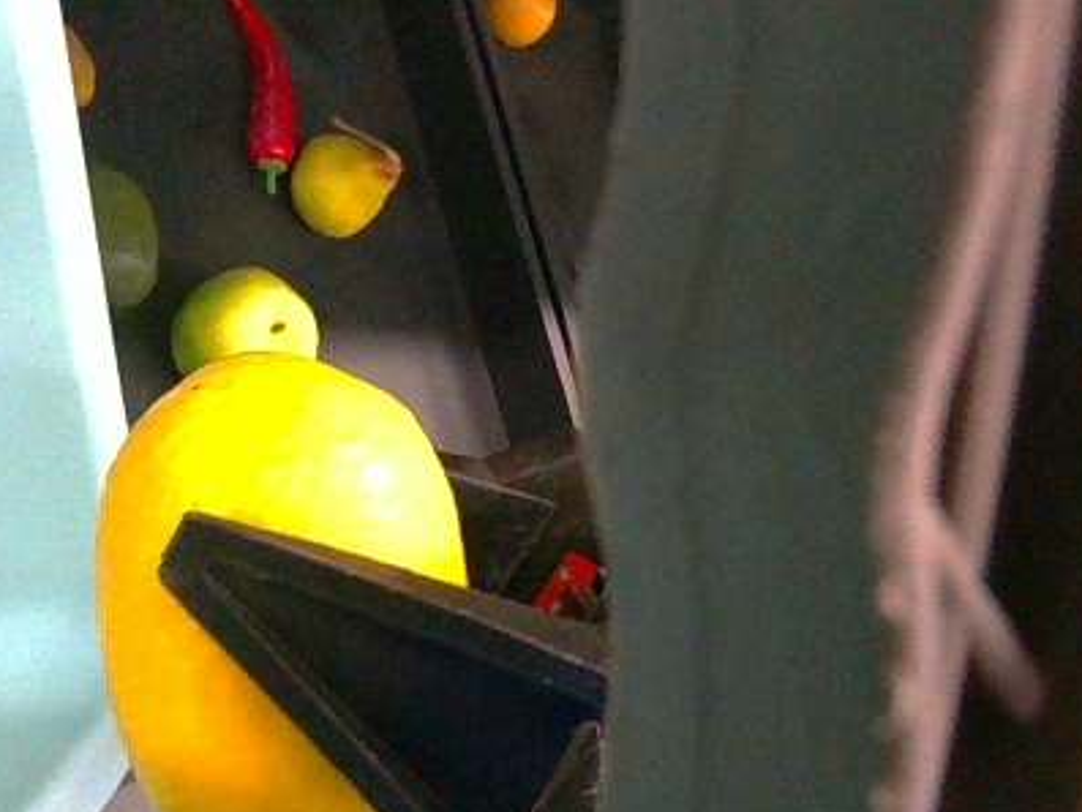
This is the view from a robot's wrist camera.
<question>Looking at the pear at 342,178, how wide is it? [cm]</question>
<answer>Close to 6.7 cm.</answer>
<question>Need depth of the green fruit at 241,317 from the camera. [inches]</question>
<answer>Approximately 24.6 in.</answer>
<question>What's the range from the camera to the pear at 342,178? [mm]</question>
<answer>It's about 758 mm away.</answer>
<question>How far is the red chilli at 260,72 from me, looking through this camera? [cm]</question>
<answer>75.4 cm.</answer>
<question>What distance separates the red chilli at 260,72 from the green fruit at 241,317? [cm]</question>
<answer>Estimated: 23.7 cm.</answer>
